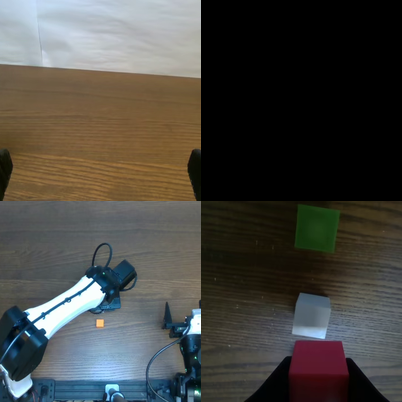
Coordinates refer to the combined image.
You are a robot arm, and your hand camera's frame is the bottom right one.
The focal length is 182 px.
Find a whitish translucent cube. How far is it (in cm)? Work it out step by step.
Position in the image: (311, 315)
Opposite edges: (308, 336), (315, 295)
Size in the image = sqrt((315 - 308)^2 + (336 - 295)^2) = 42 px
Actual size ≈ 3.4 cm
Depth = focal length * actual size / size in the image = 182 * 3.4 / 42 = 14.7 cm
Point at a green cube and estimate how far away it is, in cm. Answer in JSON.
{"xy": [317, 228], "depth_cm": 11.4}
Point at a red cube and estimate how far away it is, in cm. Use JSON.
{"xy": [318, 360], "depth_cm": 8.3}
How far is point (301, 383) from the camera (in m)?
0.077
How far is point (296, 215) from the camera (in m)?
0.135
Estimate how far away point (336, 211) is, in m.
0.111
